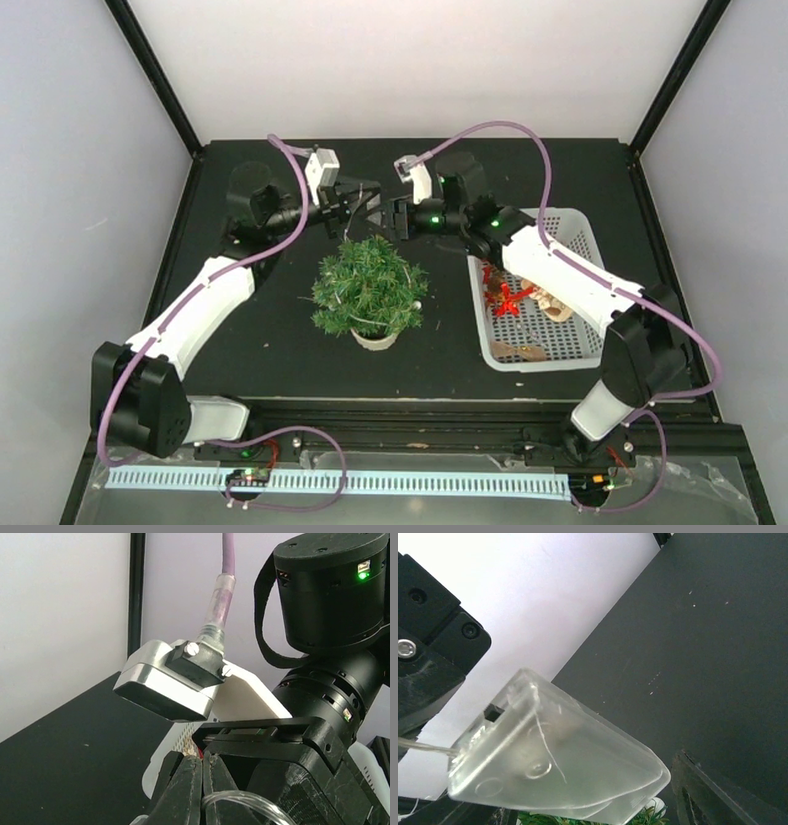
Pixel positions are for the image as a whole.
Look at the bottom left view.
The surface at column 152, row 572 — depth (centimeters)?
79.4 centimeters
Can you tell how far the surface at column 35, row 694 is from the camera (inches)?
23.8 inches
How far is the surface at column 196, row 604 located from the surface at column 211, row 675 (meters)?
0.690 meters
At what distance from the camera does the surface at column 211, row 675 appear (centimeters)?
12.5 centimeters
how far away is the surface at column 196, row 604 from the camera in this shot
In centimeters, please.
78.4 centimeters
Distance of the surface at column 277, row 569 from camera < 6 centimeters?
no
